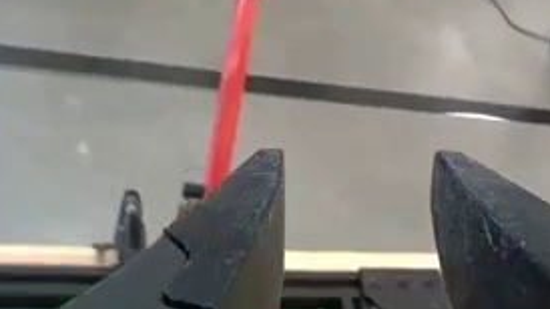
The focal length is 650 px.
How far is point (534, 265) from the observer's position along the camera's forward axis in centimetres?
7.0

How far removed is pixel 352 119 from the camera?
1838mm

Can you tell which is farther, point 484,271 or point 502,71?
point 502,71

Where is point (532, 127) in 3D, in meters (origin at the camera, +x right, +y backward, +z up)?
(0.808, -2.005, 0.086)

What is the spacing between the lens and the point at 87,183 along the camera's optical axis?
4.903 ft

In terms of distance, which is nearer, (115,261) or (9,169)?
(115,261)

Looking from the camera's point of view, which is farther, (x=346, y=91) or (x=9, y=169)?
(x=346, y=91)

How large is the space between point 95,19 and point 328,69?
2.267 feet

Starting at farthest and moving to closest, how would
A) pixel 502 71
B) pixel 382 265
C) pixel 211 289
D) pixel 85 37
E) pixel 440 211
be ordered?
1. pixel 502 71
2. pixel 85 37
3. pixel 382 265
4. pixel 440 211
5. pixel 211 289

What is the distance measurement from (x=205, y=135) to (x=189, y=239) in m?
1.604

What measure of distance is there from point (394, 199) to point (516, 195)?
1.613 metres

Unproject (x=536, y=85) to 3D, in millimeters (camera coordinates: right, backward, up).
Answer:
(888, -2154, 235)

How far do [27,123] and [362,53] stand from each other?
1.009m

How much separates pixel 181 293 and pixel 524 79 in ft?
7.497

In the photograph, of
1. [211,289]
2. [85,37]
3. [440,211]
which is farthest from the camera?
[85,37]

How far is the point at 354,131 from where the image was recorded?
5.936ft

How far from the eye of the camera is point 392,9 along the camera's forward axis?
2.252 m

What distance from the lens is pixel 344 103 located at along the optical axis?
1.874m

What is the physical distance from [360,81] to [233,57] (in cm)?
165.9

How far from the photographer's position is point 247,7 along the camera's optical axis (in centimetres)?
32.2

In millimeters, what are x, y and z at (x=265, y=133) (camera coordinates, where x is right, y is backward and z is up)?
(-21, -1725, 60)

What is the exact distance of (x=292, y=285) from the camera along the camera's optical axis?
43.9cm

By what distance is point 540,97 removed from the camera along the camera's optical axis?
211.7cm
